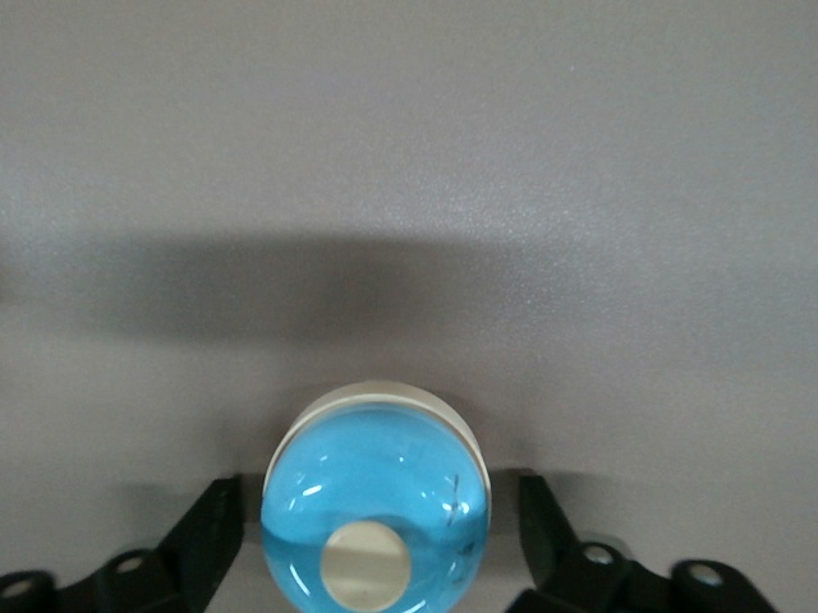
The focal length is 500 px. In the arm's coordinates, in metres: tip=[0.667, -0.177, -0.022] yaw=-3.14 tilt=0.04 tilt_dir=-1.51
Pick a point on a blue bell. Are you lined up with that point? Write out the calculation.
Blue bell: at (378, 493)
Spot straight below the gripper: (379, 488)
Offset right in the image ≈ 0.003 m
Offset up in the image ≈ 0.021 m
Image right, in the arm's axes = (cos(yaw), sin(yaw)) = (cos(-3.14), sin(-3.14)) = (-1.000, -0.002)
Image up, in the arm's axes = (-sin(yaw), cos(yaw)) = (0.002, -1.000)
Move = offset right · image right + offset up · image up = 0.003 · (-1.000, -0.002) + 0.021 · (0.002, -1.000) = (-0.003, -0.021) m
New position = tip + move = (0.667, -0.177) + (-0.003, -0.021) = (0.664, -0.198) m
Length of the move = √((-0.003)² + (-0.021)²) = 0.021 m
Lined up (within 0.02 m)? 0.021 ≥ 0.02, so no
